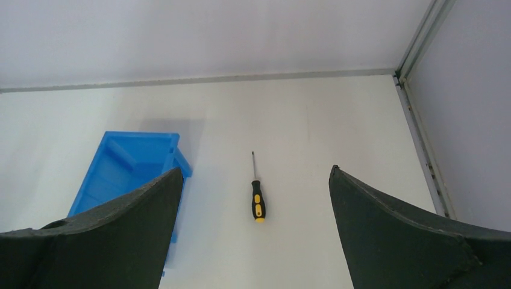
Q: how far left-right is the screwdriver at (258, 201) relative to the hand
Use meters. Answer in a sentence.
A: The lateral offset of the screwdriver at (258, 201) from the gripper fingertips is 0.003 meters to the right.
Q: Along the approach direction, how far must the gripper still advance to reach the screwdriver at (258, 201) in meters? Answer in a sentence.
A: Along the gripper's pointing direction, the screwdriver at (258, 201) lies ahead of the fingertips by 0.144 meters.
